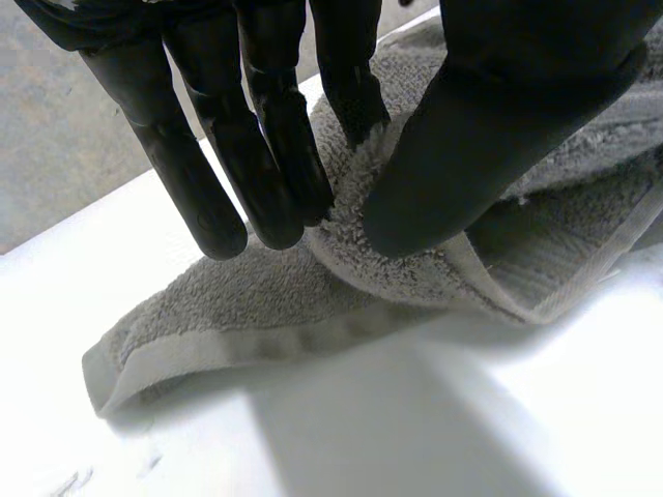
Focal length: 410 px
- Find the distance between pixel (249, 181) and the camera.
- 13.0 cm
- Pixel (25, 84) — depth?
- 57.2 cm
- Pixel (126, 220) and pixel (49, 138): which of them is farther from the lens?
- pixel (49, 138)
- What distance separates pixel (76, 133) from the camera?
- 61.9 cm
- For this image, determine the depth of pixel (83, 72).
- 59.5 cm
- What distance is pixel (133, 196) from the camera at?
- 60.0 cm
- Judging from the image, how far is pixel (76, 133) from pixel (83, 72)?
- 8.9 cm
